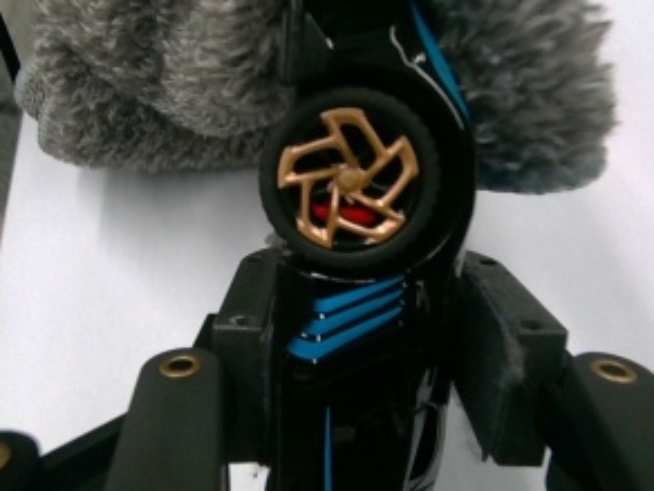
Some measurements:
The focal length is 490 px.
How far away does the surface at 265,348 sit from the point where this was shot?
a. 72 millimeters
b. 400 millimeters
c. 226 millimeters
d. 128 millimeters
a.
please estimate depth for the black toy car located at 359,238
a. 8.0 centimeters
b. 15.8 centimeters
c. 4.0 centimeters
a.
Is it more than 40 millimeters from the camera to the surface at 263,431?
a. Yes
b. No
a.
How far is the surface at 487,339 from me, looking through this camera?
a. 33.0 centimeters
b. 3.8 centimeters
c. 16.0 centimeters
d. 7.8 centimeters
d.
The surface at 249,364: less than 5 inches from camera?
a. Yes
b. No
a.
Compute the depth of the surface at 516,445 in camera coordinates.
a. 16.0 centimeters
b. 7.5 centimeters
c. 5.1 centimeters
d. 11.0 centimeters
b.
